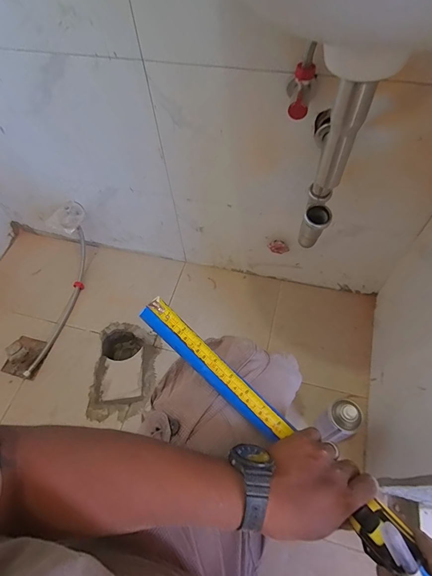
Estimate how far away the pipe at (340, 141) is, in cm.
40.7
